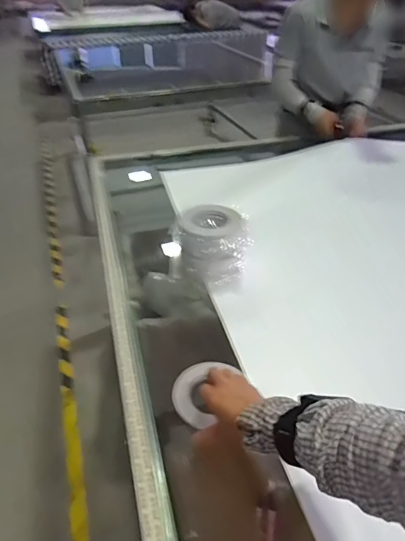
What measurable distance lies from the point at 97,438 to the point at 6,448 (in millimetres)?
293

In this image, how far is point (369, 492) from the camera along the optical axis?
1.196 feet

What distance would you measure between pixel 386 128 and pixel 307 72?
1.16 meters

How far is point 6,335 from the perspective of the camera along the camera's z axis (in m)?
1.61

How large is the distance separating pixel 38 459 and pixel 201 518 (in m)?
0.74

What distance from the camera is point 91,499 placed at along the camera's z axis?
4.274 ft

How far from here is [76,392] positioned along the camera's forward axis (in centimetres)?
163.1

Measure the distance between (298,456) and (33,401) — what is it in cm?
127.2

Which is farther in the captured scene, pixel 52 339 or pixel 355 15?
pixel 52 339

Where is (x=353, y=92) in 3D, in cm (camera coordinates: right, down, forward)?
(56.9, -67.1, 153.7)

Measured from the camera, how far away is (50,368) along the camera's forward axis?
5.344 ft

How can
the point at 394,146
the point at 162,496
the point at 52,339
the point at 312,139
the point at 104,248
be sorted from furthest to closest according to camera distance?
the point at 52,339, the point at 312,139, the point at 394,146, the point at 104,248, the point at 162,496

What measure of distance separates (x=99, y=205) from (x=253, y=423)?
81.9 cm

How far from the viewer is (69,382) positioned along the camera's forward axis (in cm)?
168.5

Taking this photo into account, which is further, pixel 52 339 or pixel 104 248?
pixel 52 339

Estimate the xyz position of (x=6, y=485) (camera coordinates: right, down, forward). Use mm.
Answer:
(-611, 670, 1272)

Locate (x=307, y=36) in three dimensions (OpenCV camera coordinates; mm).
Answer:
(372, -828, 1447)

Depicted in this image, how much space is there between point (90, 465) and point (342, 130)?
4.801ft

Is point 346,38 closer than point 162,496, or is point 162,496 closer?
point 162,496

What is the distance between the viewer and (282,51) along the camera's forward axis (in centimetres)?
155.0

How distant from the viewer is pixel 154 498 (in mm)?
538

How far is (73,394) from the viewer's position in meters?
1.62

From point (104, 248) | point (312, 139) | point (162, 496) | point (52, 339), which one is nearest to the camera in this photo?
point (162, 496)
